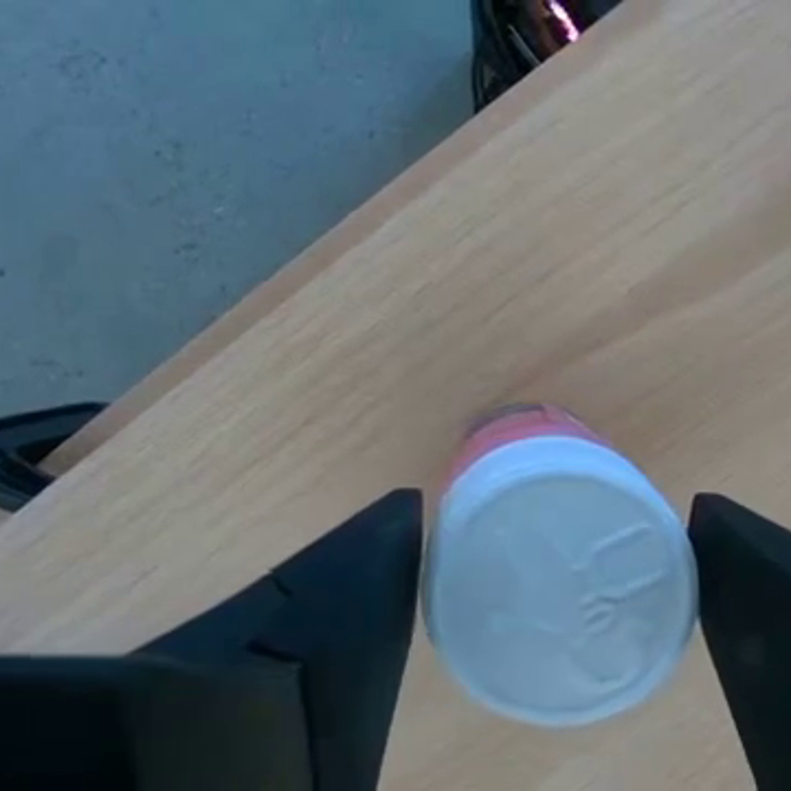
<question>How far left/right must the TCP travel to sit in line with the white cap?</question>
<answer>0.1 cm left</answer>
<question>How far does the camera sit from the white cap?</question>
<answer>approximately 9.7 cm</answer>
